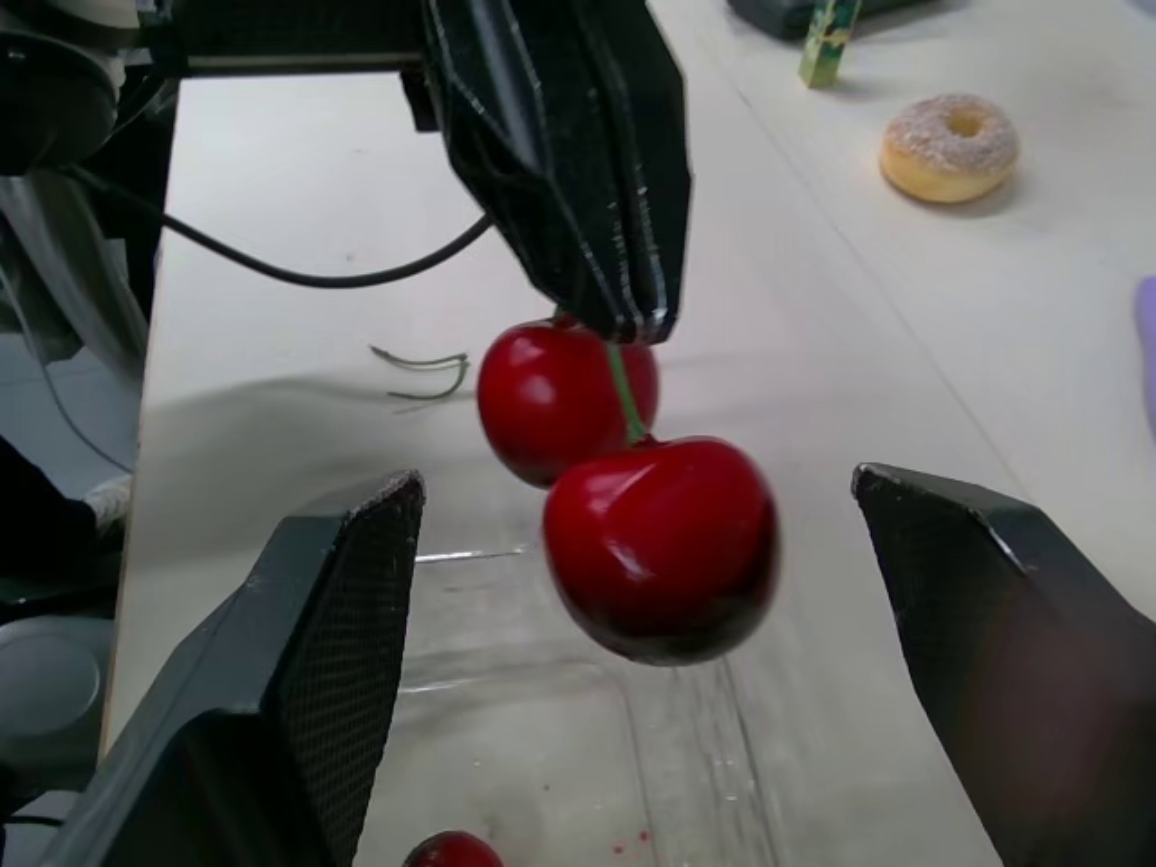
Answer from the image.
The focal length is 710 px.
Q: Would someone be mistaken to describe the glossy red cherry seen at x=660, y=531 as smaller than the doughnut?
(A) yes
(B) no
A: B
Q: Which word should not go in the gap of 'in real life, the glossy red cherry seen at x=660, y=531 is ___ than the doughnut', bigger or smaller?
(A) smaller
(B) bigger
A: B
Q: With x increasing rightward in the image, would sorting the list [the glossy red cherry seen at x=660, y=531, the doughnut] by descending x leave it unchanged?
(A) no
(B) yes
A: A
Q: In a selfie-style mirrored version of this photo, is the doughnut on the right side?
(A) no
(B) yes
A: A
